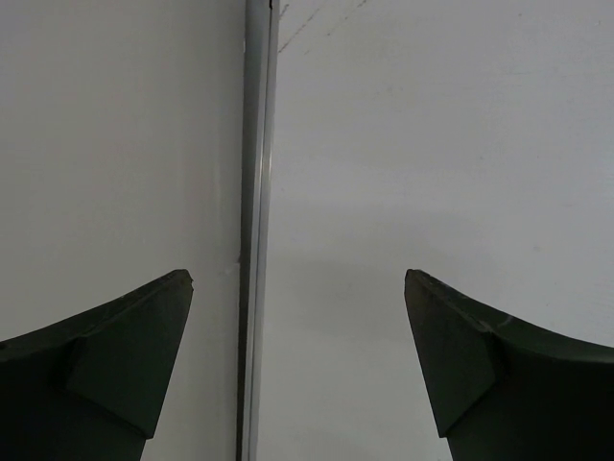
How far sideways must you move the gripper to be aligned with the thin metal rail located at (x=257, y=192), in cm?
The TCP must translate sideways to align with the thin metal rail located at (x=257, y=192), by 5.6 cm to the left.
Is the thin metal rail located at (x=257, y=192) beyond where the jaws end up after a 10 cm advance along their pointing direction? Return a boolean.
True
